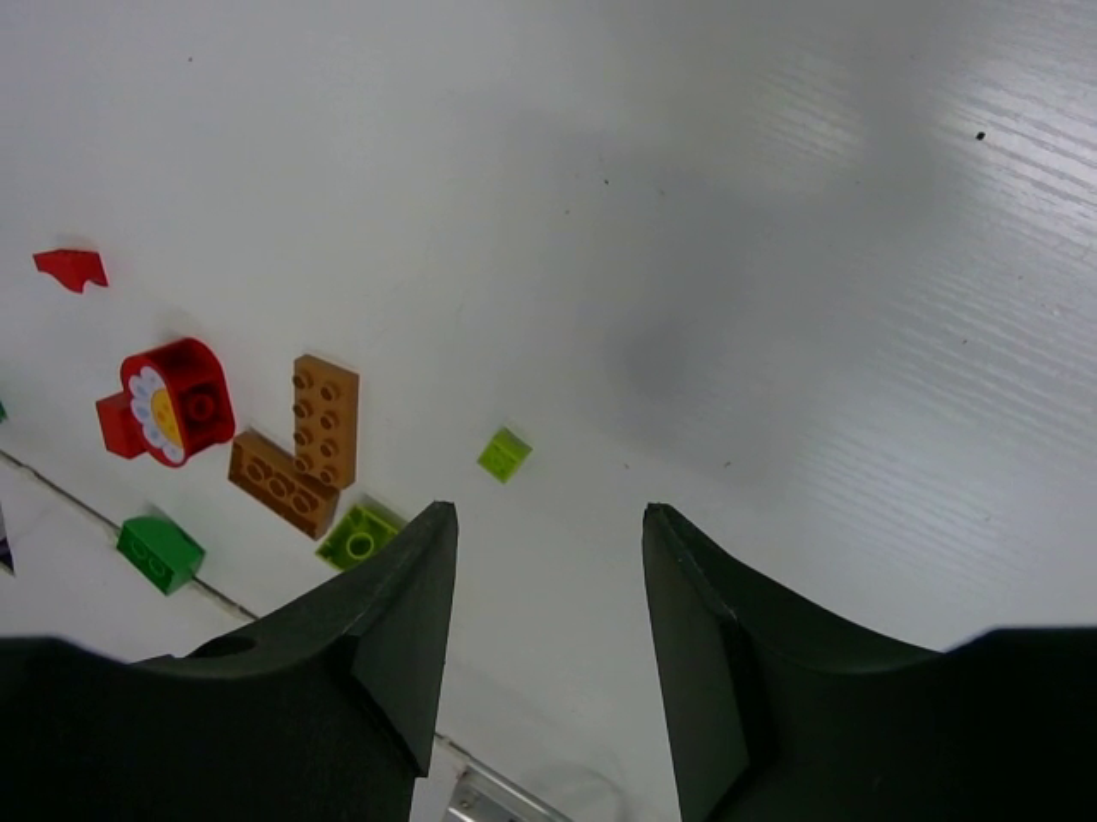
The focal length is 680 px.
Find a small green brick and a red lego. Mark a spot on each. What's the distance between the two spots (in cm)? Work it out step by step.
Small green brick: at (367, 530), depth ≈ 34.3 cm
Red lego: at (71, 266), depth ≈ 35.0 cm
Gap across the image ≈ 21.0 cm
Depth gap = 35.0 - 34.3 = 0.7 cm
Total distance = √(gap across the image² + depth gap²) = √(21.0² + 0.7²) = 21.0 cm
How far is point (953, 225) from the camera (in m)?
0.198
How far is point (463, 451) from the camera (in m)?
0.309
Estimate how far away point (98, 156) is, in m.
0.331
